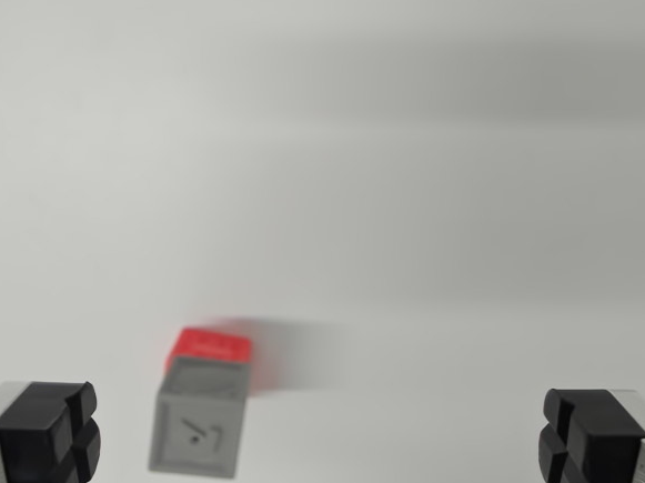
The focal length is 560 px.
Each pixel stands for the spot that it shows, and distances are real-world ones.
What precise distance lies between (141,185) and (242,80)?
105 millimetres

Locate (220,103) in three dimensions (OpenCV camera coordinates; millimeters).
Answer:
(-71, -95, 393)

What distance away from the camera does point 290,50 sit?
0.384 meters

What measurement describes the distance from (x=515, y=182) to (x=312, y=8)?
0.617 ft

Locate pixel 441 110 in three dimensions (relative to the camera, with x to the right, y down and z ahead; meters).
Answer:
(0.083, -0.092, 0.396)

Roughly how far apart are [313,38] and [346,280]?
0.575 feet

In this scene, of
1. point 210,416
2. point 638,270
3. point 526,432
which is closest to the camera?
point 210,416

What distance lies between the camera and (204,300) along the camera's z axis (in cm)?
43.4

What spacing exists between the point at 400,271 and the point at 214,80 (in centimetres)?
19.2

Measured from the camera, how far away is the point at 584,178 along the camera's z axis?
1.349 ft

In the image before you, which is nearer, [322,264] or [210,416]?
[210,416]

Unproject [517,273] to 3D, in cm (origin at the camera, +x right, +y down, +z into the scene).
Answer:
(15.0, 2.5, 43.1)

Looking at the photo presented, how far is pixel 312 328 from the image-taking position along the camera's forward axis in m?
0.442

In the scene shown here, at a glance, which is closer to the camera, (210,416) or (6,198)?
(210,416)

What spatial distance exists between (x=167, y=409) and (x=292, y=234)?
5.96 inches

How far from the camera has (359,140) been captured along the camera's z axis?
401mm

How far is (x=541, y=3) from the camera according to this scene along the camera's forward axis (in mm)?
378

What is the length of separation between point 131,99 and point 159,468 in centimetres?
24.3

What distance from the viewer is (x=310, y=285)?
1.416 feet

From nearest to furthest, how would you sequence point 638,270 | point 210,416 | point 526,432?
point 210,416 < point 638,270 < point 526,432

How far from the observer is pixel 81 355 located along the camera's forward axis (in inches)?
17.53

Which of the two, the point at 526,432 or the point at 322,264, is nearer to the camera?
the point at 322,264

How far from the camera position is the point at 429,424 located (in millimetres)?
467
